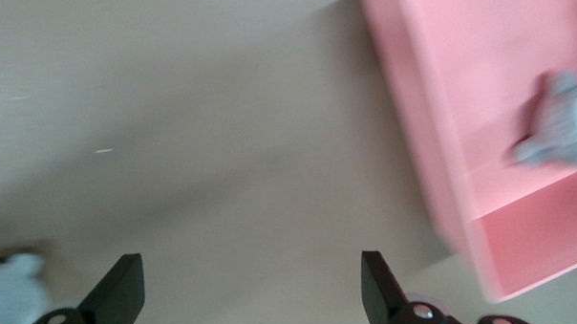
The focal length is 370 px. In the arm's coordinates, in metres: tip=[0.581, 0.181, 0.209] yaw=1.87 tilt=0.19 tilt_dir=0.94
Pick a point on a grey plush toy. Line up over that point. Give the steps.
Grey plush toy: at (554, 140)
Where the gripper would land: (239, 128)
Error right in the picture ≈ 0.311 m
Error up in the picture ≈ -0.015 m
Picture right, in the arm's axes = (cos(yaw), sin(yaw)) = (cos(1.87), sin(1.87)) = (-0.295, 0.956)
Picture up, in the arm's axes = (-sin(yaw), cos(yaw)) = (-0.956, -0.295)
Move = error right × picture right + error up × picture up = 0.311 × (-0.295, 0.956) + (-0.015) × (-0.956, -0.295) = (-0.077, 0.302) m
Target = tip + move = (0.581, 0.181) + (-0.077, 0.302) = (0.504, 0.483) m
Distance to move = √((-0.077)² + 0.302²) = 0.312 m
Lined up already (within 0.02 m)? 0.312 ≥ 0.02, so no
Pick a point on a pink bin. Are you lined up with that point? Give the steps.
Pink bin: at (478, 17)
Where the gripper would land: (239, 128)
Error right in the picture ≈ 0.242 m
Error up in the picture ≈ 0.104 m
Picture right, in the arm's axes = (cos(yaw), sin(yaw)) = (cos(1.87), sin(1.87)) = (-0.295, 0.956)
Picture up, in the arm's axes = (-sin(yaw), cos(yaw)) = (-0.956, -0.295)
Move = error right × picture right + error up × picture up = 0.242 × (-0.295, 0.956) + 0.104 × (-0.956, -0.295) = (-0.171, 0.201) m
Target = tip + move = (0.581, 0.181) + (-0.171, 0.201) = (0.410, 0.382) m
Distance to move = √((-0.171)² + 0.201²) = 0.264 m
Lined up (within 0.02 m)? 0.264 ≥ 0.02, so no
